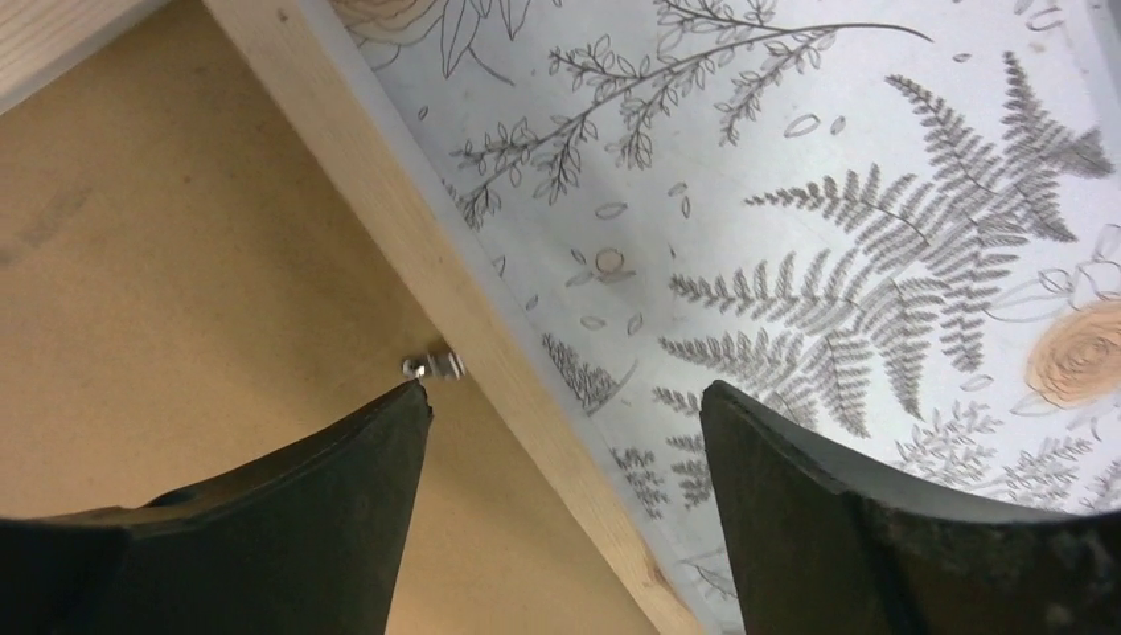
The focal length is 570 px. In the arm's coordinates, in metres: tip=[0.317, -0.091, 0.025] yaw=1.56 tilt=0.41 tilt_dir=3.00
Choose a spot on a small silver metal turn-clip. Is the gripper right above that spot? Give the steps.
Small silver metal turn-clip: at (438, 364)
Spot straight below the gripper: (559, 352)
Offset right in the image ≈ -0.033 m
Offset up in the image ≈ 0.004 m
Image right, in the arm's axes = (cos(yaw), sin(yaw)) = (cos(1.56), sin(1.56)) = (0.011, 1.000)
Image up, in the arm's axes = (-sin(yaw), cos(yaw)) = (-1.000, 0.011)
Move = offset right · image right + offset up · image up = -0.033 · (0.011, 1.000) + 0.004 · (-1.000, 0.011) = (-0.004, -0.033) m
Goal = tip + move = (0.317, -0.091) + (-0.004, -0.033) = (0.313, -0.124) m
Distance to move = √((-0.004)² + (-0.033)²) = 0.033 m
Lined up (within 0.02 m)? 0.033 ≥ 0.02, so no
